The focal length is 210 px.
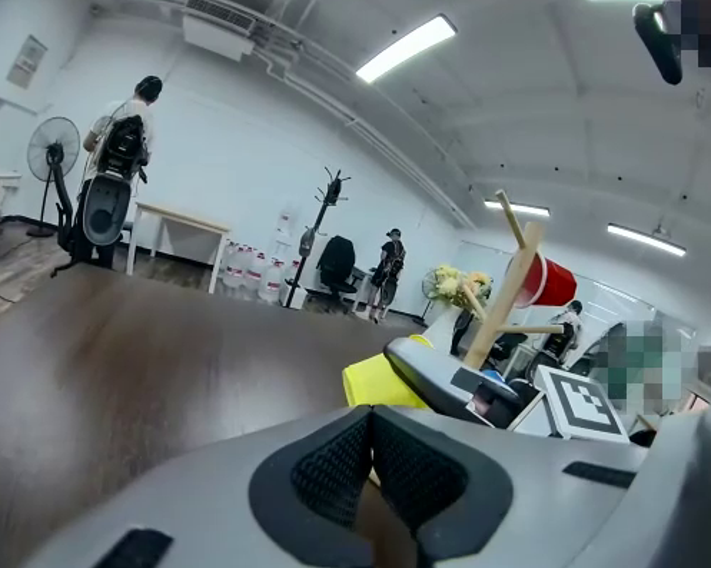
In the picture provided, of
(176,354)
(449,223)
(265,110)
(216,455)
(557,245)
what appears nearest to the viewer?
(216,455)

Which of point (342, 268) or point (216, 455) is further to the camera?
point (342, 268)

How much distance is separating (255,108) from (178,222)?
1.82m

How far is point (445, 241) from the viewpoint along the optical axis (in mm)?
4925

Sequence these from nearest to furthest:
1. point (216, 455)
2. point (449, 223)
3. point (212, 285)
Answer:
point (216, 455)
point (212, 285)
point (449, 223)

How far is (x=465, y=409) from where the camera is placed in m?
0.11

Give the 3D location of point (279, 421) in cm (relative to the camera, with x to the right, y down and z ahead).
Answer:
(-9.6, 17.0, 23.2)

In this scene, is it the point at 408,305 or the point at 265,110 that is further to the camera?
the point at 408,305

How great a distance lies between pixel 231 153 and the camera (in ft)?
7.92

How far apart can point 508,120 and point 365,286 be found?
3.43m

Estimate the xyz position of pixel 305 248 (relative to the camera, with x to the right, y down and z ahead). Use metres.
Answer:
(-0.488, -0.351, 2.079)

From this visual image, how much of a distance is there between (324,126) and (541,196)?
13.830 feet

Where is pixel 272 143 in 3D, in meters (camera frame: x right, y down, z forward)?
(-1.146, -1.937, 2.625)

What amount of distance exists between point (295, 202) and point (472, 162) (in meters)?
3.54

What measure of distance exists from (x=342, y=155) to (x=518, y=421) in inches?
147.08

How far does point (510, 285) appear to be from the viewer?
196 mm

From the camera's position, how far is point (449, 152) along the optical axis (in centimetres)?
376.0

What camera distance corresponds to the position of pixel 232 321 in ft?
1.37

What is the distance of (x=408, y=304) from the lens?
190.36 inches

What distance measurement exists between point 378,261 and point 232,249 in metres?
2.51

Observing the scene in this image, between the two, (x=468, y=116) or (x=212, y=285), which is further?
(x=468, y=116)

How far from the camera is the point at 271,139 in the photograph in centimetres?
259.1

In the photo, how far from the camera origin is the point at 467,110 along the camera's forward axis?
256.9 cm
